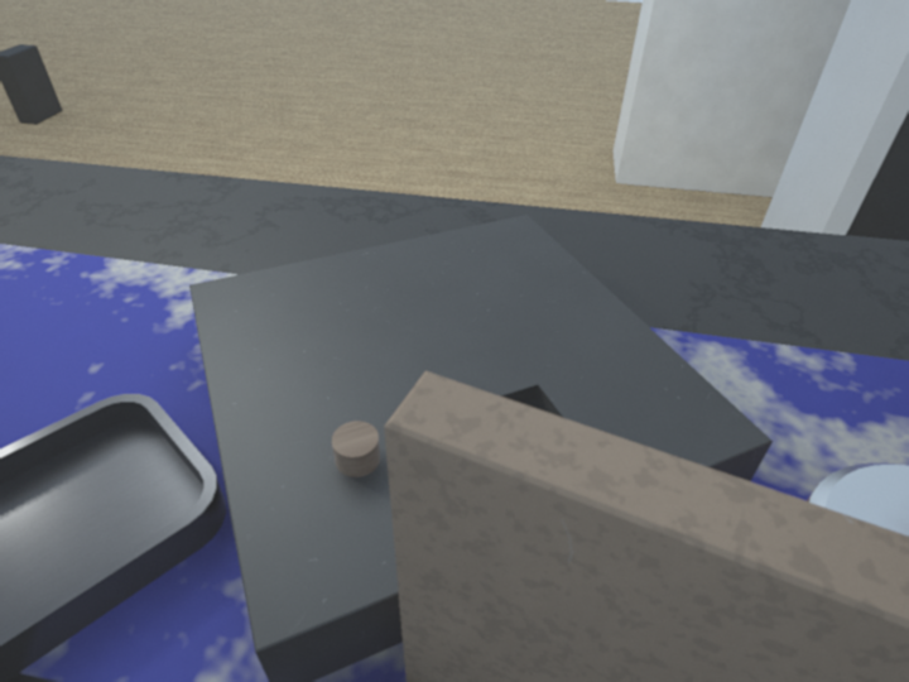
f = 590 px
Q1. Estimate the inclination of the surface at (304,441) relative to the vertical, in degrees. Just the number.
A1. 90

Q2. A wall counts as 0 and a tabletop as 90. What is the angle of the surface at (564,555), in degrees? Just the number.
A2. 0

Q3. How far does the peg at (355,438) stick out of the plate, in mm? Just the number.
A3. 11

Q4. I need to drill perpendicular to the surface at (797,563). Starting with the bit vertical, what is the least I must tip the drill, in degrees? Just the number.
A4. 0

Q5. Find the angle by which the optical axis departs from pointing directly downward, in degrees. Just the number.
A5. 50

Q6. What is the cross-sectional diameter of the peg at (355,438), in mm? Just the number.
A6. 16

